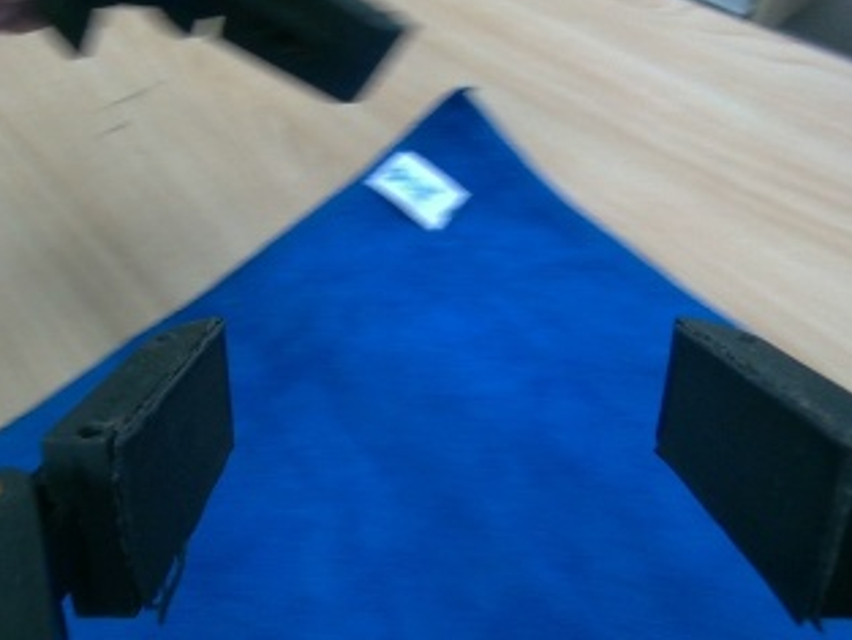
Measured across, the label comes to 2 cm.
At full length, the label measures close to 4 cm.
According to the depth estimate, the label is 25 cm from the camera.
